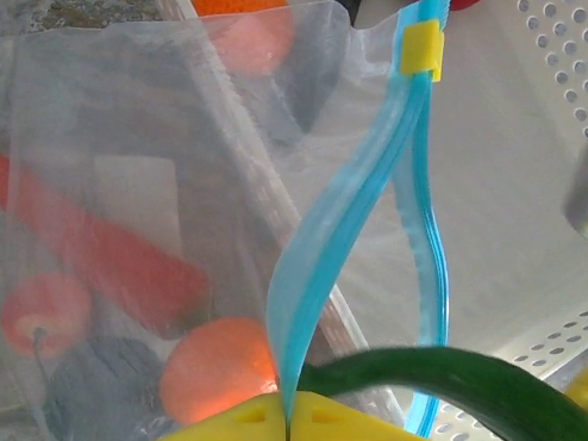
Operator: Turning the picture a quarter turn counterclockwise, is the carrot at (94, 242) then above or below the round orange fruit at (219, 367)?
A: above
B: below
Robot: B: below
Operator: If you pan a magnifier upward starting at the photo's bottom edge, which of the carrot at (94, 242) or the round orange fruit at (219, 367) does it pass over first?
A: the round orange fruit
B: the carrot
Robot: A: the round orange fruit
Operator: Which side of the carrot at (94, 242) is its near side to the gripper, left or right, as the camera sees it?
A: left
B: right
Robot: B: right
